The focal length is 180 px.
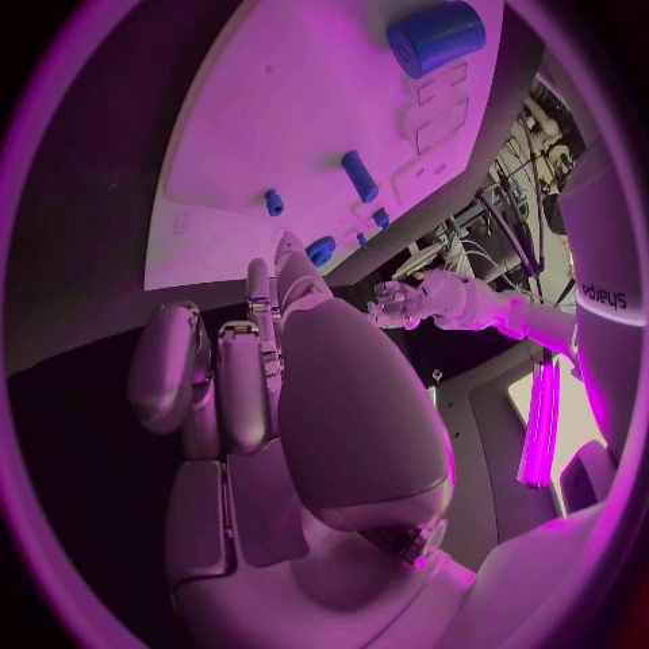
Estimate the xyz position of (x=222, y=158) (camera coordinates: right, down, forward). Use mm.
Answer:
(-66, -89, 93)

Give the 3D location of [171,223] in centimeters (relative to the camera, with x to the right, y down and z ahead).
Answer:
(-12.4, -6.7, 11.3)

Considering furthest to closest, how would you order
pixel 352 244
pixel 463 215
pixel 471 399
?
pixel 471 399
pixel 463 215
pixel 352 244

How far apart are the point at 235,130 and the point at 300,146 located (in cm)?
5.4

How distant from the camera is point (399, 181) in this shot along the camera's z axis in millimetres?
214

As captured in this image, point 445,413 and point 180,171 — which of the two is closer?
point 180,171

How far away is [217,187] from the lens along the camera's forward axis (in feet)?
0.359

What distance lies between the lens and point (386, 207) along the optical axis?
27.6 centimetres

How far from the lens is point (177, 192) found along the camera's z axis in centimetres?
9.1

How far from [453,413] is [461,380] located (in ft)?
1.945

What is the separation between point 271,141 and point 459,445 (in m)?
2.594

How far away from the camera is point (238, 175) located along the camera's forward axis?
0.367 feet

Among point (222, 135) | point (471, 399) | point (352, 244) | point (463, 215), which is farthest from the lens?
point (471, 399)

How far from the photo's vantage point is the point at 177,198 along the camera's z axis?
0.095m

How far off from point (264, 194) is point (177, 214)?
76 millimetres

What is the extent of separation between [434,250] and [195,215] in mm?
1742

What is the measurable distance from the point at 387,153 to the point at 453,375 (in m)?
3.232

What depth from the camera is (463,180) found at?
306mm

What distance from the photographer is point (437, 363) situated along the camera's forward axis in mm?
2518

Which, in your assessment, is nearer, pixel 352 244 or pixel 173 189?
pixel 173 189

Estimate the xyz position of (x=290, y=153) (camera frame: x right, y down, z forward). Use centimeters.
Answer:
(-2.4, -10.8, 11.9)

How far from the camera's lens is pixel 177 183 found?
0.281 feet

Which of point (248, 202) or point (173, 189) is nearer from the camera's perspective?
point (173, 189)
